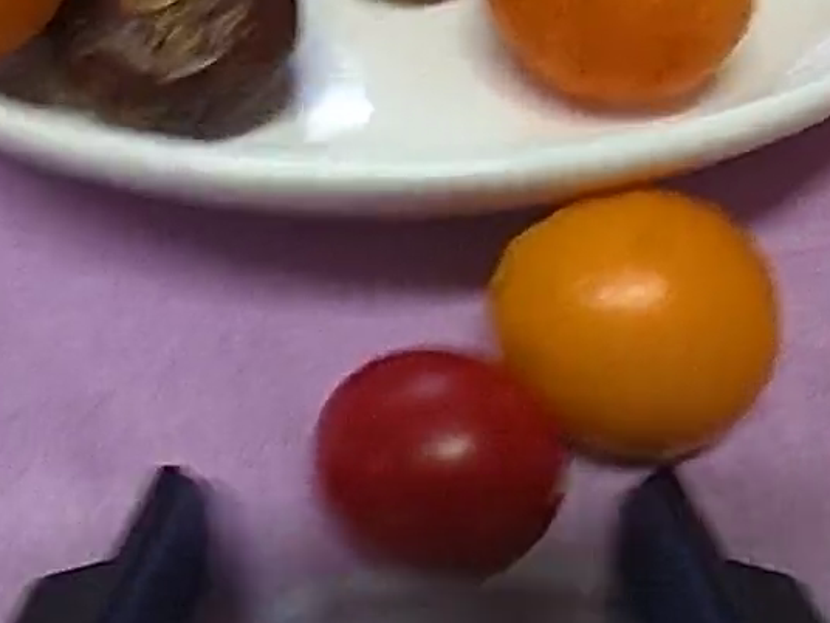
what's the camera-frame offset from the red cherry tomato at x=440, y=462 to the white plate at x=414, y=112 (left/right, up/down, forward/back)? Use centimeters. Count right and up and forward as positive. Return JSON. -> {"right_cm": -0.3, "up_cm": 4.7, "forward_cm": 5.1}
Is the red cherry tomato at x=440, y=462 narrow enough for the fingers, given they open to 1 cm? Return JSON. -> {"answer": false}
